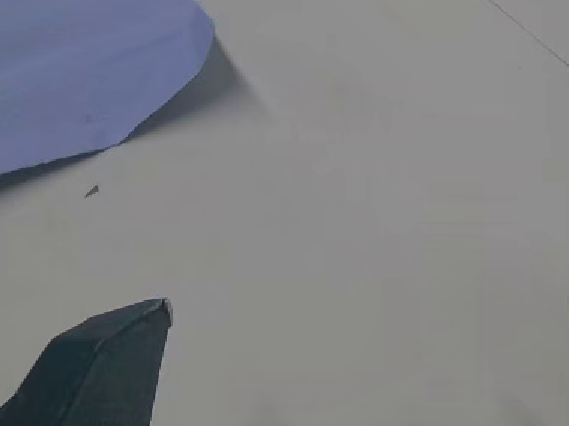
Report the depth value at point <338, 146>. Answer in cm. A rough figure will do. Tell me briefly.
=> 23 centimeters from the camera.
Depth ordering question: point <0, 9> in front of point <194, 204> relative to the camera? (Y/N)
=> N.
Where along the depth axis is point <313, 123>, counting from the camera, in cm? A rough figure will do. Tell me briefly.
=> Looks like 24 centimeters.
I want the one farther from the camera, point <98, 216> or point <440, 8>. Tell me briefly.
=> That's point <440, 8>.
